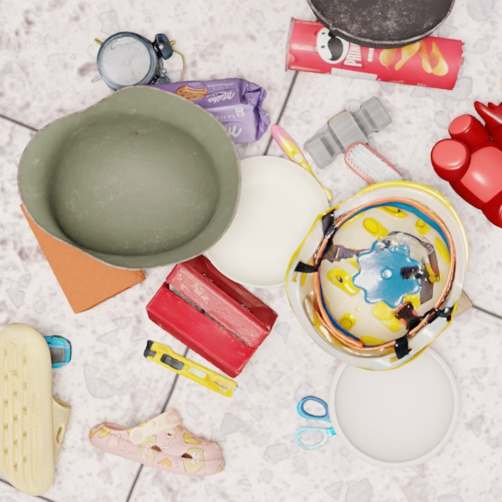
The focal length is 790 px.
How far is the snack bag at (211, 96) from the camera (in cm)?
107.6
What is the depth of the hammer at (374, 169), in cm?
109.2
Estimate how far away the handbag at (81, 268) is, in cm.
111.1
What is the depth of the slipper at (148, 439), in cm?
111.0
